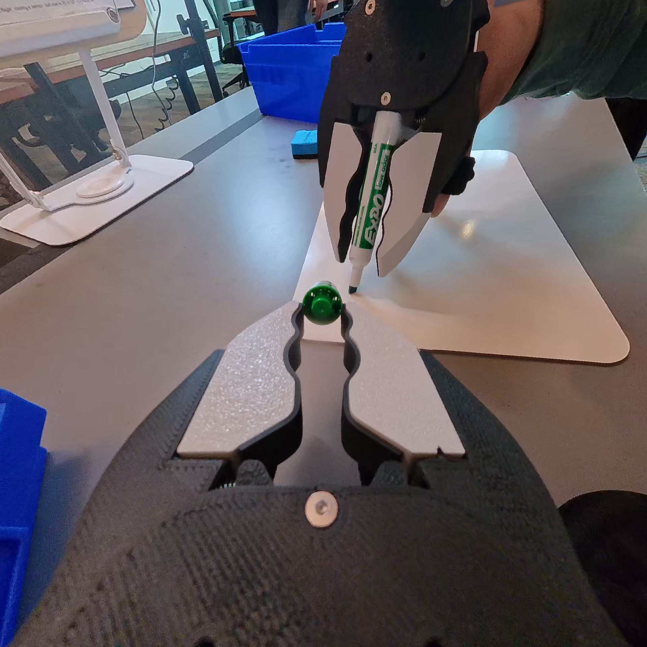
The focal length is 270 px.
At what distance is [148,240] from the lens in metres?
0.308

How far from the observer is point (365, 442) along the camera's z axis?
70 mm

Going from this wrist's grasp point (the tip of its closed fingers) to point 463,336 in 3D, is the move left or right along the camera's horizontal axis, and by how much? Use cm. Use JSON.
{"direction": "right", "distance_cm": 9.9}

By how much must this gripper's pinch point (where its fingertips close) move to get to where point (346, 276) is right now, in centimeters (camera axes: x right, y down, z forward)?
(2.1, -3.3, 9.5)

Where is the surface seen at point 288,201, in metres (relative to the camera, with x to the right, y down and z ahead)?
(-0.043, -0.149, 0.331)

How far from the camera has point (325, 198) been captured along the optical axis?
0.202m

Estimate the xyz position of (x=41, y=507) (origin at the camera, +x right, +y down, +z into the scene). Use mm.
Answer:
(-156, 102, 150)

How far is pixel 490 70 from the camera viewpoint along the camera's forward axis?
16.1 centimetres

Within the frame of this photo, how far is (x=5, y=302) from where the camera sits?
0.858ft

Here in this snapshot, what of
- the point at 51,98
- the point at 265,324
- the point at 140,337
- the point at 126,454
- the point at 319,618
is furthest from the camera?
the point at 51,98

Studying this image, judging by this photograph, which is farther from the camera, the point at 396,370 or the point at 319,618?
the point at 396,370

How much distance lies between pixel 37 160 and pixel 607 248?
3027 mm

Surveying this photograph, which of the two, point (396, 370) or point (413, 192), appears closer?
point (396, 370)

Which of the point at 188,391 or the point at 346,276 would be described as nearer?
the point at 188,391

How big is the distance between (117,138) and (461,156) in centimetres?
49.1

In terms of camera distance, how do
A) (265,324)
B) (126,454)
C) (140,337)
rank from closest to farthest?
1. (126,454)
2. (265,324)
3. (140,337)

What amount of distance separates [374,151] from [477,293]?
0.130 metres

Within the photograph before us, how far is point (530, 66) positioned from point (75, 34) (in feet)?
1.382

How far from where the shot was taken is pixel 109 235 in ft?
1.052

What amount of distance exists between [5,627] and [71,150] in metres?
2.170

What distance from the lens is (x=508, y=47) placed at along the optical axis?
15.9 cm

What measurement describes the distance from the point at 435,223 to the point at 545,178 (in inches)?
6.10

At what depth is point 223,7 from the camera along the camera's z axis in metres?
3.942

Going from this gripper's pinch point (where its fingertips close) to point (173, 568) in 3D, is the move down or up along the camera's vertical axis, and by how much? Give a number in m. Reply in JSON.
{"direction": "down", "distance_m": 0.047}

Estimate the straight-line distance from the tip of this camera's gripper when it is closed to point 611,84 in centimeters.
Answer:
26.8

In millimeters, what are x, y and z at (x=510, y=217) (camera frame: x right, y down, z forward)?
(185, -105, 269)

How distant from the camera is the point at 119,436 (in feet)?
0.560
